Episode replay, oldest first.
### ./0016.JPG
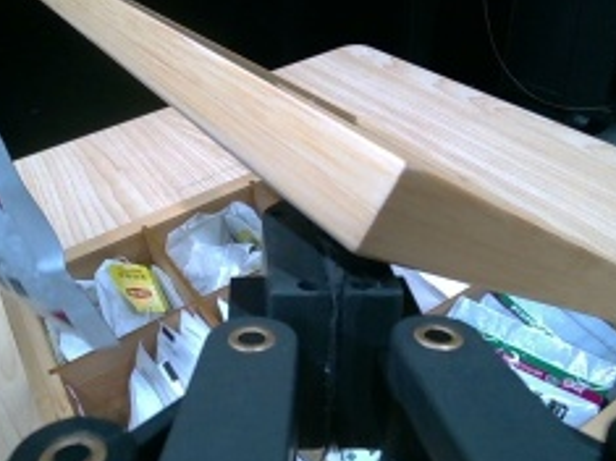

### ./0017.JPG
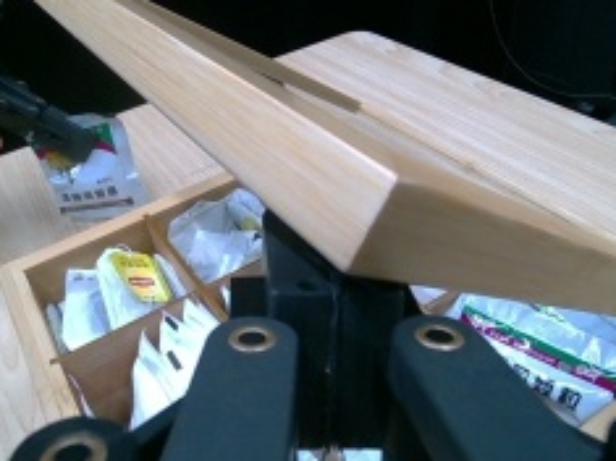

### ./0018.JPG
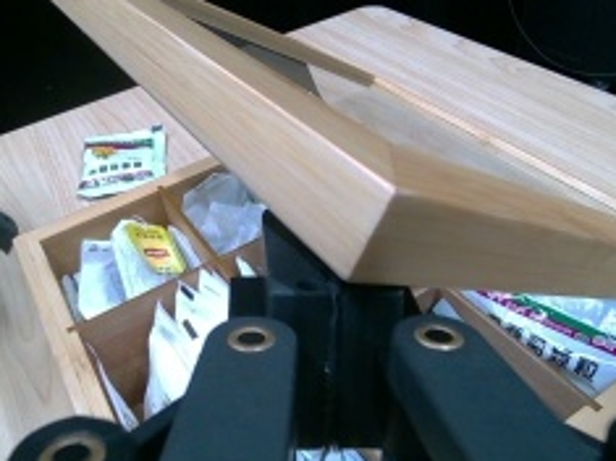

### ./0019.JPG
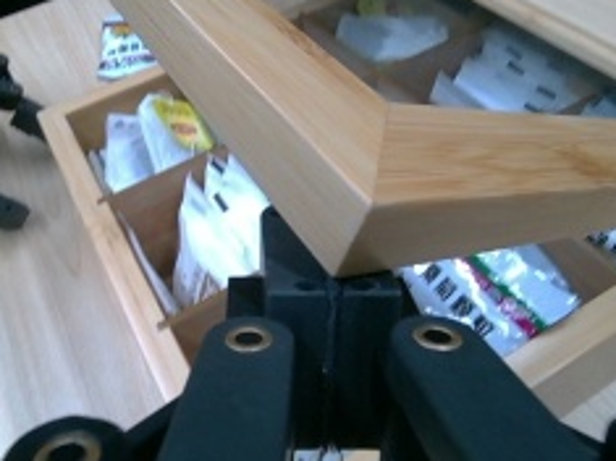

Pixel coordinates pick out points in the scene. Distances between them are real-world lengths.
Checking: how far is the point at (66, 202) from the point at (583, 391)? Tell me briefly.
About 11.1in apart.

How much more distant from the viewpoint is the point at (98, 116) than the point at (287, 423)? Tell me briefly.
by 8.7in

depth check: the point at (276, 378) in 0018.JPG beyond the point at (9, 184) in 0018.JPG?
no

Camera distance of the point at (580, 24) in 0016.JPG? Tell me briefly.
60.6in from the camera.

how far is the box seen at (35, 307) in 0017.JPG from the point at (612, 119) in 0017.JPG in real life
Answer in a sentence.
My estimate is 71.0in.

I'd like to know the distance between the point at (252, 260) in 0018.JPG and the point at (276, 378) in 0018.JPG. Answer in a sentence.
It comes to 8.0in.

